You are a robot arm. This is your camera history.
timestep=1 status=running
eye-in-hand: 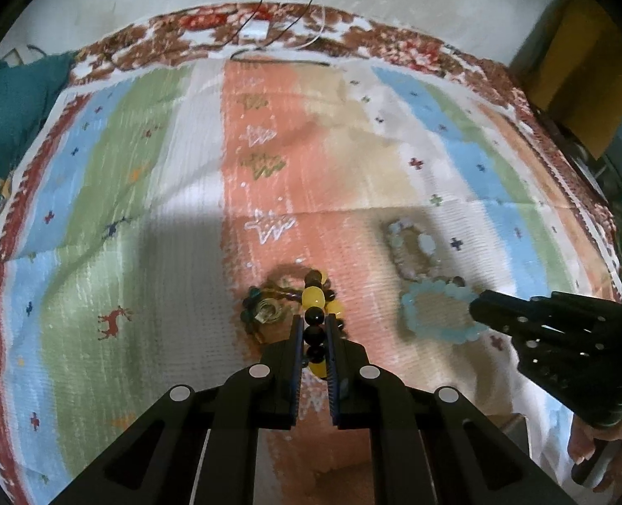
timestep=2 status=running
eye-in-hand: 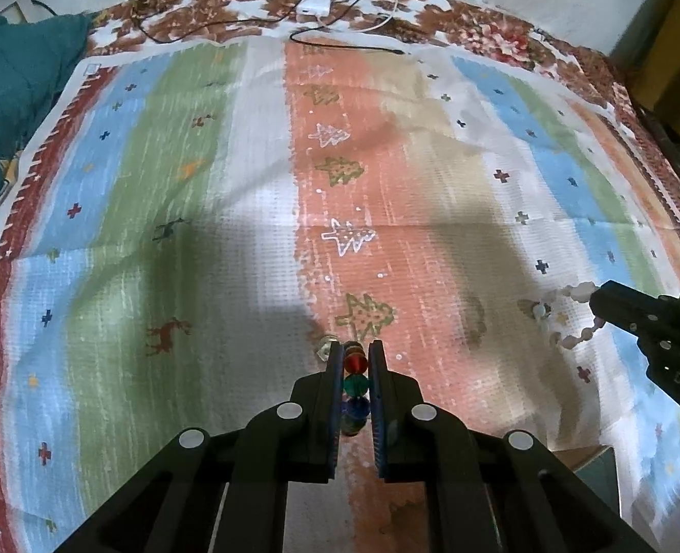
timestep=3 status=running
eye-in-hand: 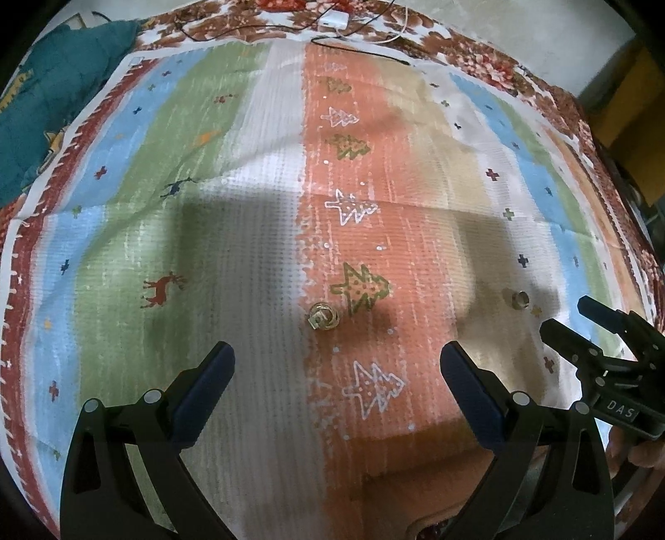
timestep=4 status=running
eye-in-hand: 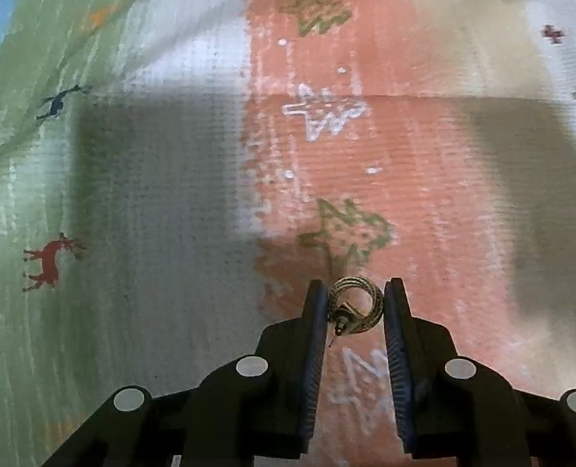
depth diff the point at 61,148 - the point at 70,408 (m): 0.029
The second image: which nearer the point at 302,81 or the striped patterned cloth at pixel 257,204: striped patterned cloth at pixel 257,204
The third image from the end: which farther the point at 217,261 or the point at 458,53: point at 458,53
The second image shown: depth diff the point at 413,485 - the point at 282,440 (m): 0.101
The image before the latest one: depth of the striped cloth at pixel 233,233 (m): 0.173
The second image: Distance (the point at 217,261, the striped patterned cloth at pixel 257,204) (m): 0.056
